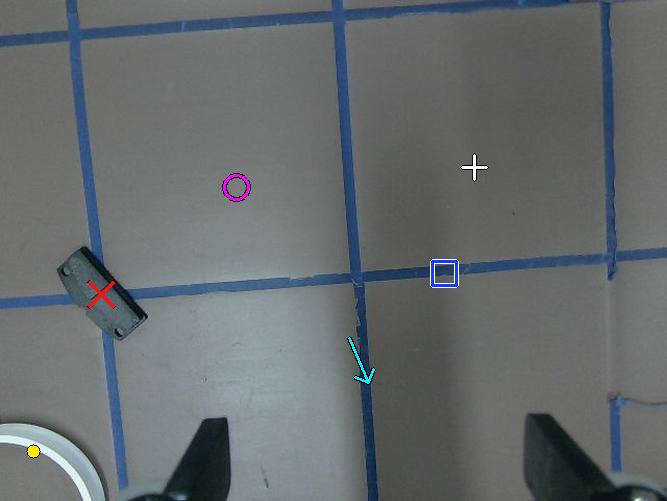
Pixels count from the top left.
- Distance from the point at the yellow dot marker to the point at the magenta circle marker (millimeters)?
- ~321 millimeters
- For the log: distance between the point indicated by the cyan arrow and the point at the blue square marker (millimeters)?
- ~127 millimeters
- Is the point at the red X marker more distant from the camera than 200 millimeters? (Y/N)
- Y
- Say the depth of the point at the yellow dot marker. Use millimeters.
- ~464 millimeters
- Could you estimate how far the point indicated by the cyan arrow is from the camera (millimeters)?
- ~463 millimeters
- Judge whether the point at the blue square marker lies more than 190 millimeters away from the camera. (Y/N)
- Y
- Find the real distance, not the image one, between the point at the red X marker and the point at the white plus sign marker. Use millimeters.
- ~363 millimeters
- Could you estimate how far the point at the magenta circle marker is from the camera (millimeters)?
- ~449 millimeters
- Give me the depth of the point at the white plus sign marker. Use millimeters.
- ~451 millimeters
